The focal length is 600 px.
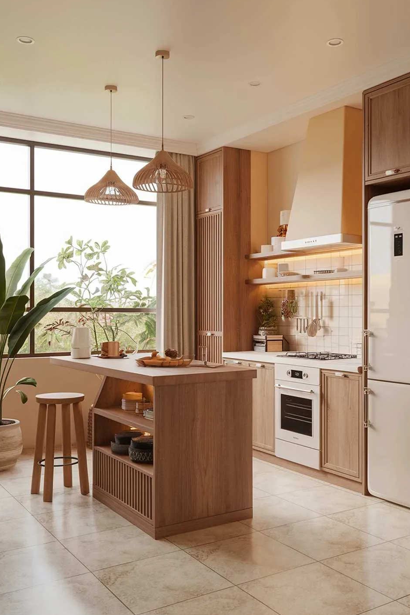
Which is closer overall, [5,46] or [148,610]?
[148,610]

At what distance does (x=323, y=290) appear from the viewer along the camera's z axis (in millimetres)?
5450

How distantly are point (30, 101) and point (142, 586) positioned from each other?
154 inches

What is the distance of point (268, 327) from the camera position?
595 centimetres

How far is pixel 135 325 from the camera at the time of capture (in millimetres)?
6518

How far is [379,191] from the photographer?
4.42m

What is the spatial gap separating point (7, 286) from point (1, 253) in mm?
589

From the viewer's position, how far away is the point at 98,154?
6.14 meters

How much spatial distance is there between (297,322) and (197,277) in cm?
125

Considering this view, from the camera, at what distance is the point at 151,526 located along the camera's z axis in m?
3.39

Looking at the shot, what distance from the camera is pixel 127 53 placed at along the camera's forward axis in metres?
4.01

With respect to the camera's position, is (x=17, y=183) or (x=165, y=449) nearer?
(x=165, y=449)

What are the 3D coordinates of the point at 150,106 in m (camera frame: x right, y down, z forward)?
(-0.47, -1.71, 5.10)

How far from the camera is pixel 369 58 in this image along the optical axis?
4085mm

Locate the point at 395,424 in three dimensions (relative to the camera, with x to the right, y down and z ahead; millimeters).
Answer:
(1259, 778, 3989)

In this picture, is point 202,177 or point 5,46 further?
point 202,177

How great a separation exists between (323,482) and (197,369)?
5.45ft

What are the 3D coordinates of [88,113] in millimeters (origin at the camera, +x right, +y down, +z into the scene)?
(-1024, -1714, 5283)

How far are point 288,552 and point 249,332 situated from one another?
9.97 feet

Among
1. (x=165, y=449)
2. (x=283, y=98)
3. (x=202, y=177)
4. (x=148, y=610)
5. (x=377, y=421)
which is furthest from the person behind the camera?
(x=202, y=177)

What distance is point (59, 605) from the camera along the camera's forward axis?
2.58 metres

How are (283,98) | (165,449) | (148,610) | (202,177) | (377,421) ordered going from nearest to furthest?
(148,610) → (165,449) → (377,421) → (283,98) → (202,177)

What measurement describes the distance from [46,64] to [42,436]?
8.64 ft
